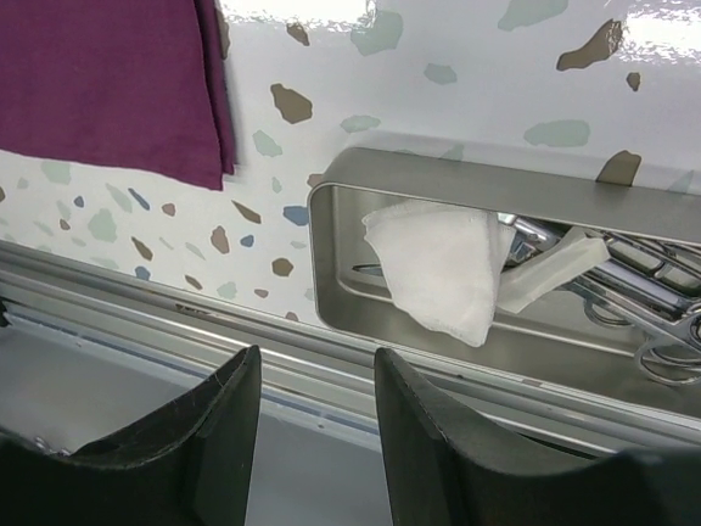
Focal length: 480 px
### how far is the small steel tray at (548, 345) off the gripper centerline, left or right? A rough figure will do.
11 cm to the right

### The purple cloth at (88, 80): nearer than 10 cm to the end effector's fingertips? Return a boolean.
False

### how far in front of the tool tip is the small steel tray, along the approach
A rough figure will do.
Approx. 5 cm

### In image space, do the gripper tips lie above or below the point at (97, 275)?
Below

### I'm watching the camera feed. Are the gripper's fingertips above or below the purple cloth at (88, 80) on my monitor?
Below

